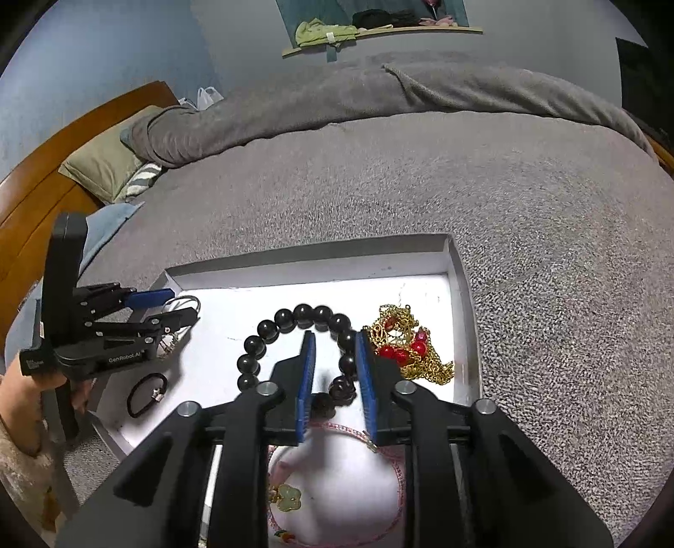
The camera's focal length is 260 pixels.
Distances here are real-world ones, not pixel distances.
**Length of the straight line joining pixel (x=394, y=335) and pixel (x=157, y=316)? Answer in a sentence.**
The actual distance between pixel (x=394, y=335) and pixel (x=157, y=316) is close to 190 millimeters.

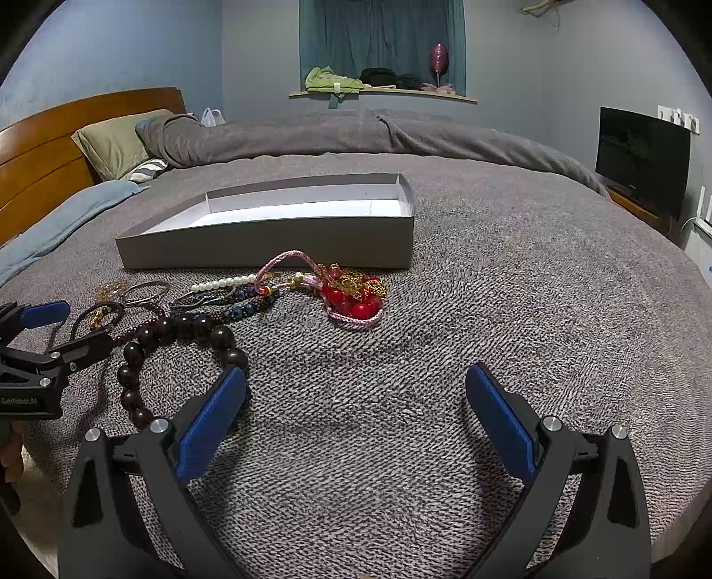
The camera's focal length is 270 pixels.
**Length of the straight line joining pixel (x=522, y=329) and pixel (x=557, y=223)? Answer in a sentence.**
The actual distance between pixel (x=522, y=329) and pixel (x=557, y=223) is close to 240 millimeters.

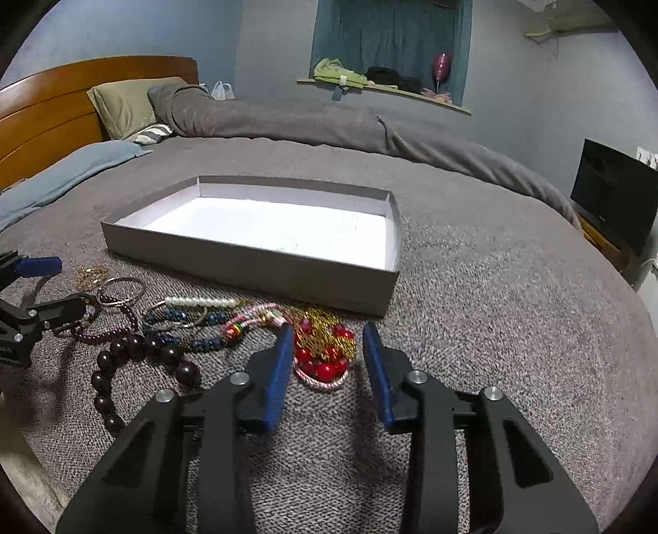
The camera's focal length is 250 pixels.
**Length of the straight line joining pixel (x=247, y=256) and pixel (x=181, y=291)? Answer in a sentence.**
The actual distance between pixel (x=247, y=256) and pixel (x=181, y=291) is close to 67 millimeters.

